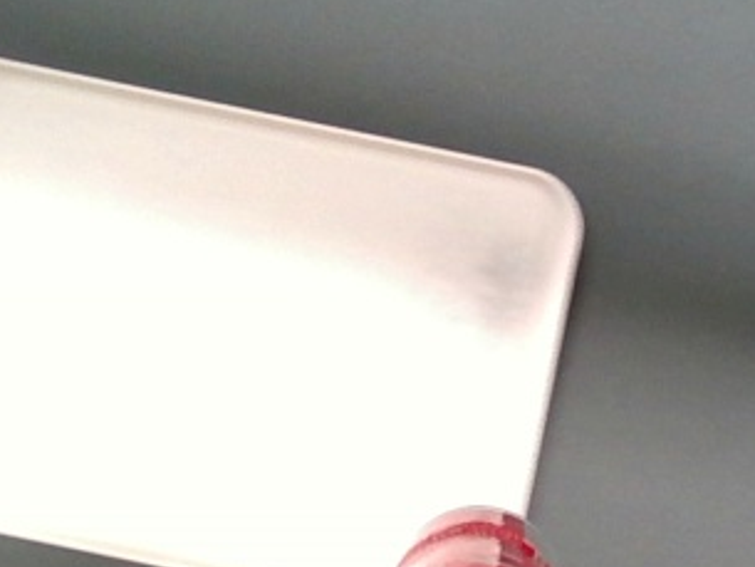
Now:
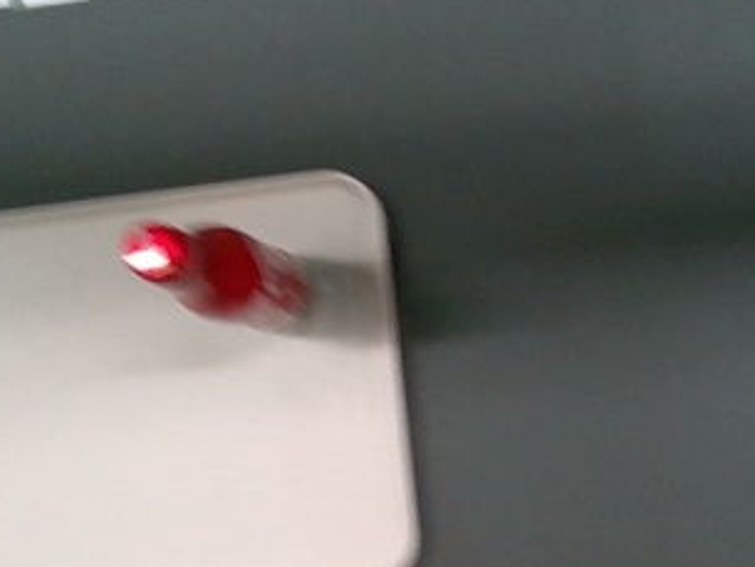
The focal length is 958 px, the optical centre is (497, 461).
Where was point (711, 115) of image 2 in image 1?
out of view
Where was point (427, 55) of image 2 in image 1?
[676, 81]
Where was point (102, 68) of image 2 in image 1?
out of view
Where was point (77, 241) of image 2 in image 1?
[229, 146]
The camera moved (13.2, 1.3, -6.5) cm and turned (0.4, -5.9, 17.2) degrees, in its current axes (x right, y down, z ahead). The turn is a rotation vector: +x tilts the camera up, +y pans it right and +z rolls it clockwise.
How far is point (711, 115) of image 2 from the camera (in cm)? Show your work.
In image 1: out of view, so can't triangulate
Estimated depth ≈ 58.7 cm
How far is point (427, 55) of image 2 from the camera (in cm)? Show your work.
In image 1: (676, 81)
Lens distortion: small
Corrected for the turn = (676, 81) rotated by (-0.4, 5.9, -17.2) degrees = (655, 30)
Parallax in x = 655 - 427 = 228 px
Pixels from centre = 655 - 497 = 158 px
Depth = (focal length × move right - pixels from centre × move ahead) / parallax = (958 × 13.2 - 158 × (-6.5)) / 228 = (12645.6 - (-1027)) / 228 = 13672.6 / 228 = 60.0 cm
